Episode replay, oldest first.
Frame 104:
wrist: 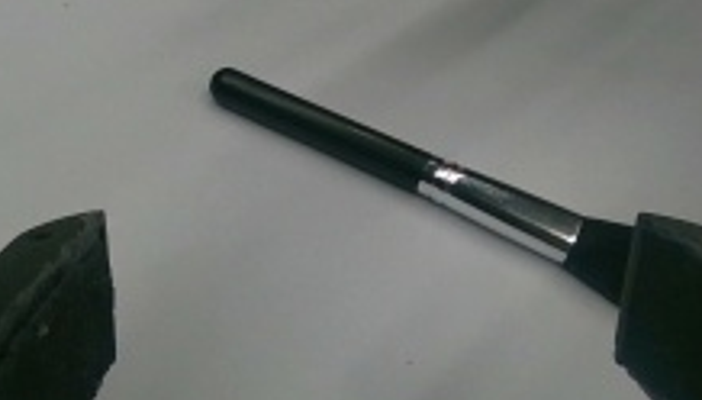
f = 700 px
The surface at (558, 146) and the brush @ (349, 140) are 2.8 inches apart.
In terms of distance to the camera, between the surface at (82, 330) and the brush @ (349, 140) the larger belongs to the brush @ (349, 140).
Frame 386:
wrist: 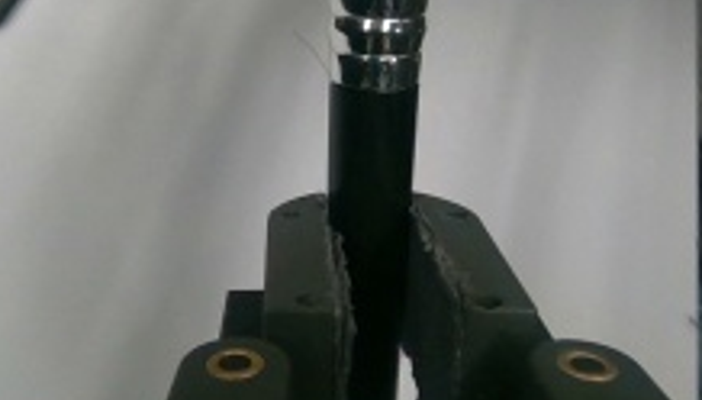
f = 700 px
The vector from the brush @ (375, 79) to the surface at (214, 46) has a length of 6.1 inches.
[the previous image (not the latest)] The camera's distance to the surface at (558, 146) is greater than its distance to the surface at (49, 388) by 6.3 inches.
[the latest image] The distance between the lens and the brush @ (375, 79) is 3.5 inches.
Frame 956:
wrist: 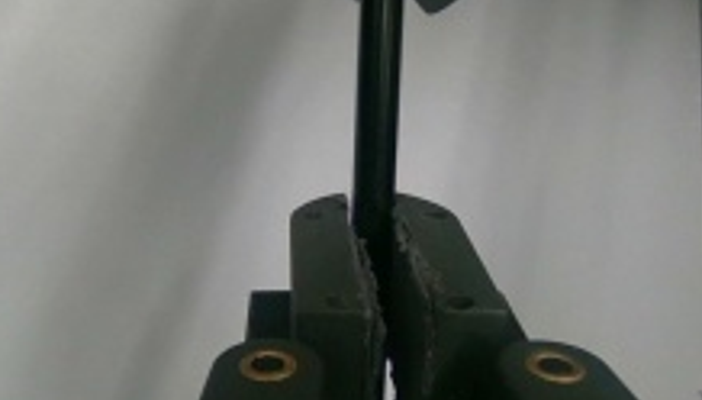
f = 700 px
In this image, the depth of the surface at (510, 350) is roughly 3.0 inches.
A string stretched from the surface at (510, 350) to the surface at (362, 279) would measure 0.8 inches.
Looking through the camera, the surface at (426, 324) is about 3.2 inches away.
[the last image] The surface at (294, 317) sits 3.2 inches from the camera.
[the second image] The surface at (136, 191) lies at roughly 8.1 inches from the camera.
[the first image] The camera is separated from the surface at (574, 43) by 10.5 inches.
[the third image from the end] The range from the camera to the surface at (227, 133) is 8.7 inches.
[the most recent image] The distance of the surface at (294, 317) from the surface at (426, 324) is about 0.6 inches.
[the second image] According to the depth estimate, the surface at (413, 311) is 3.8 inches from the camera.
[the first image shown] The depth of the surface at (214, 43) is 9.6 inches.
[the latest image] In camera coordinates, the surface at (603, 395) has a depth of 2.7 inches.
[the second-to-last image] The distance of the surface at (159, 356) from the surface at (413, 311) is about 4.3 inches.
